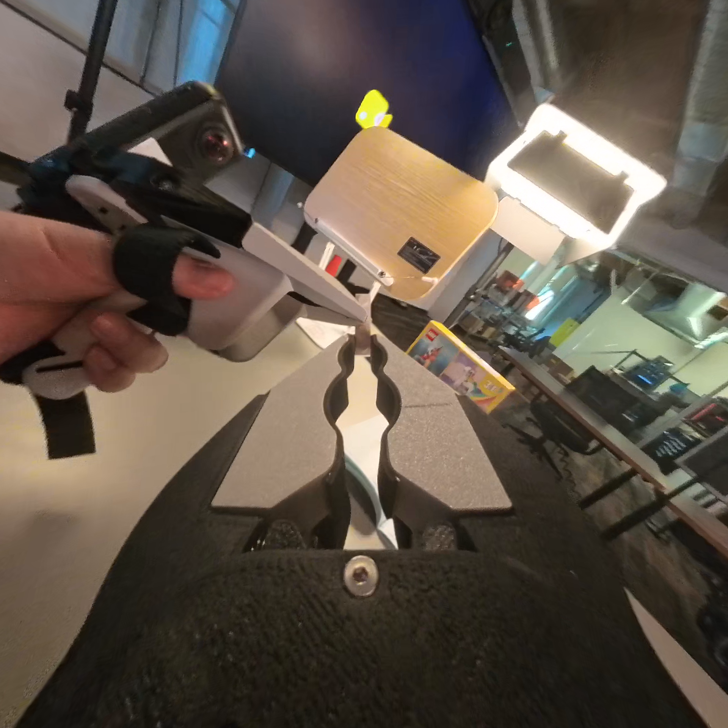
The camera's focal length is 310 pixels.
[request] Not the pixel distance, the real one: how far is the surface at (x=718, y=316) from the surface at (x=334, y=320)?
[reply] About 671.9 centimetres apart.
[request] Where along the depth axis is the surface at (x=564, y=507), counting from the camera?
[reply] Roughly 6.4 centimetres.
[request] Work out how far the surface at (x=329, y=146) is from the camera's viewpoint.
[reply] I'd say 140.0 centimetres.
[request] Does the surface at (x=718, y=316) appear closer to the camera than the surface at (x=258, y=225) in this picture?
[reply] No
